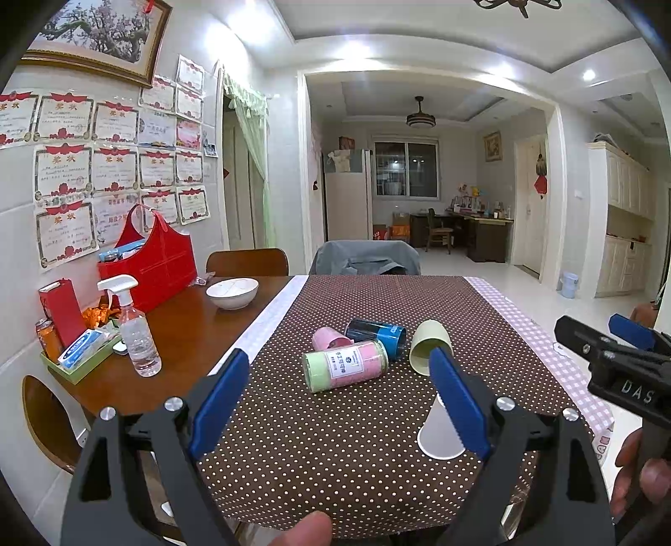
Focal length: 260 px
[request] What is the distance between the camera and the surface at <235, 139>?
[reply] 83.5 inches.
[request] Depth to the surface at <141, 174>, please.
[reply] 32.0 inches.
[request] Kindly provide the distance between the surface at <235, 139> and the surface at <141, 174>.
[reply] 63.6 inches.
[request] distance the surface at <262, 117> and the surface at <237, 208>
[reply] 36.9 inches.
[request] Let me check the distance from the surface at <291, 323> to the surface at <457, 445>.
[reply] 18.9 inches.
